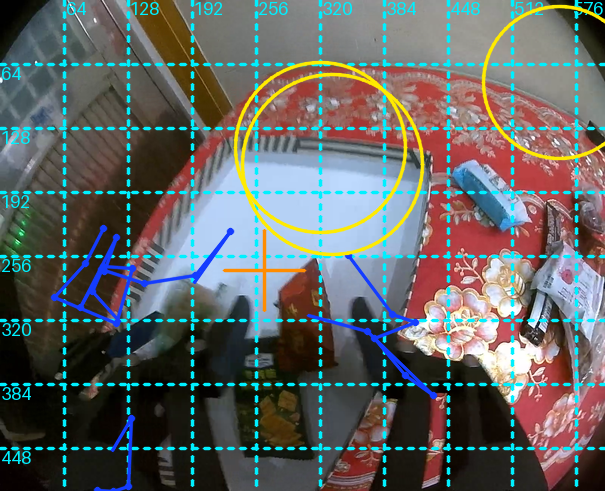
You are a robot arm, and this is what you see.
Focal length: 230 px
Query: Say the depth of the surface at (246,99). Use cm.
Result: ~37.9 cm
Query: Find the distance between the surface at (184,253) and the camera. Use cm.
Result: ~22.5 cm
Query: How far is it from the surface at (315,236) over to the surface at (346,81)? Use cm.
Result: ~30.8 cm
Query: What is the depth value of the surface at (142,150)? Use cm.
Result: ~40.5 cm
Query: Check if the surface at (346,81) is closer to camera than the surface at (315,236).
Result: No
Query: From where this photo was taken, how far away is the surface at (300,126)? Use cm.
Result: ~27.8 cm
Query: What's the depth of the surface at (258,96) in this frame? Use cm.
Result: ~37.0 cm
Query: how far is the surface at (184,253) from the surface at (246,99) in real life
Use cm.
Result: ~33.3 cm
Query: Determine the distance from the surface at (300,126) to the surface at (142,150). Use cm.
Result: ~38.2 cm
